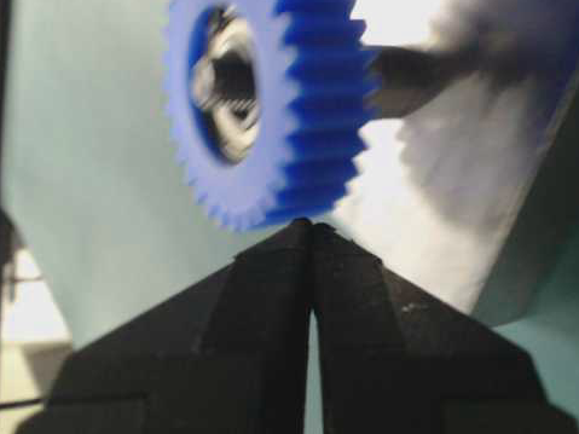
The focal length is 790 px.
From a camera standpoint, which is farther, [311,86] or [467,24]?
[467,24]

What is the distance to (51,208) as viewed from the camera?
1.690ft

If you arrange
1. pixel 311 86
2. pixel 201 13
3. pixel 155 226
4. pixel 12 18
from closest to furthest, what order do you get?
pixel 311 86
pixel 201 13
pixel 155 226
pixel 12 18

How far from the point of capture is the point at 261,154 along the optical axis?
16.2 cm

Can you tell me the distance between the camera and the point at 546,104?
164mm

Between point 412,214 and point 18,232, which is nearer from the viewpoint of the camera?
point 412,214

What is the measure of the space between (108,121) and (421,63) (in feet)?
0.861

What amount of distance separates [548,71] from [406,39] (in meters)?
0.042

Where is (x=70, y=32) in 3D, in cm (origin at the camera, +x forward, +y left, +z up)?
(45.0, 12.3, 10.4)

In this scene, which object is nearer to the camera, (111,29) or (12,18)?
(111,29)

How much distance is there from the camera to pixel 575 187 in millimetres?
180

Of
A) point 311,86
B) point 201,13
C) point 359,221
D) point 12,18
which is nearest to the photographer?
point 311,86

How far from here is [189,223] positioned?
13.89 inches

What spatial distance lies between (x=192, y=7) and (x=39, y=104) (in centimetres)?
36.4

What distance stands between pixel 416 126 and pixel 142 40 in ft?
0.701

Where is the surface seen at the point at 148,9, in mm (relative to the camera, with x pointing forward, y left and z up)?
(365, 65, 95)

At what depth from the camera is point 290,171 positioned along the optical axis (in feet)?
0.515

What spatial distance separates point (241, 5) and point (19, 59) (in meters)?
0.421

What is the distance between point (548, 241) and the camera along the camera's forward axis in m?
0.190

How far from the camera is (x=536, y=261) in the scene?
193 mm

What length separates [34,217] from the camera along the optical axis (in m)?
0.549

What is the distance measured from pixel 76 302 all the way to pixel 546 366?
35.6cm

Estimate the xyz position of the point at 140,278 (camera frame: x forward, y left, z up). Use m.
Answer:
(0.404, 0.076, -0.032)
